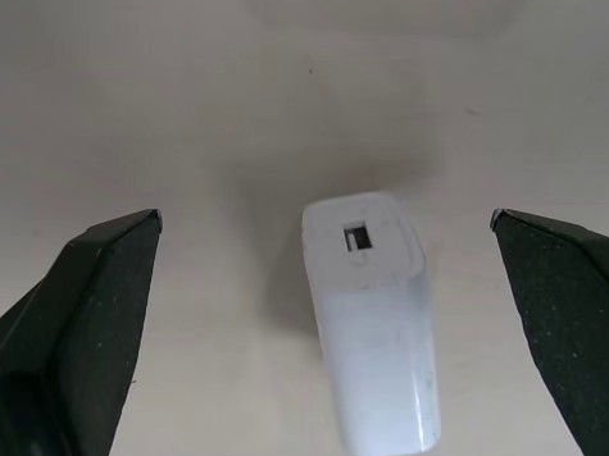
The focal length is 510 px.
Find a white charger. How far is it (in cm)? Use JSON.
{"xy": [360, 244], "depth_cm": 10.7}
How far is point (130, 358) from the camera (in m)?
0.08
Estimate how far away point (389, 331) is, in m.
0.10
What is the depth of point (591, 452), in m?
0.07
